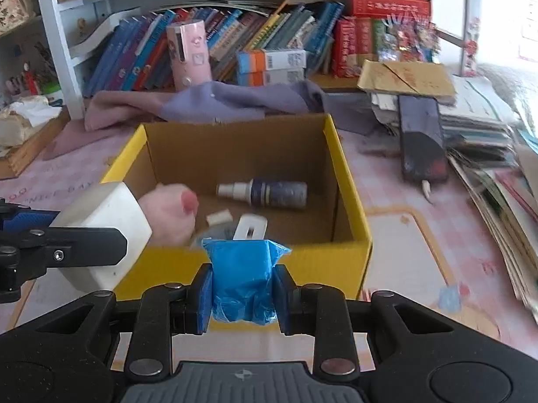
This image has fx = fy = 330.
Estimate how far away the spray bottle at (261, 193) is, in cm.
44.2
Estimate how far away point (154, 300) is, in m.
0.088
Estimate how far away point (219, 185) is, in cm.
44.4
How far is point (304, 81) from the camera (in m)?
0.655
